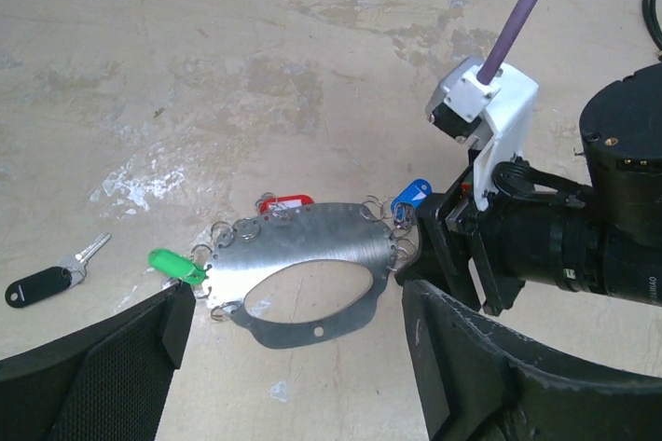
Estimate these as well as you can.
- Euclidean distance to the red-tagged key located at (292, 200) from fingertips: 222 mm
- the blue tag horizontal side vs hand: Right
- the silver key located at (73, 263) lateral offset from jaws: 196 mm to the left
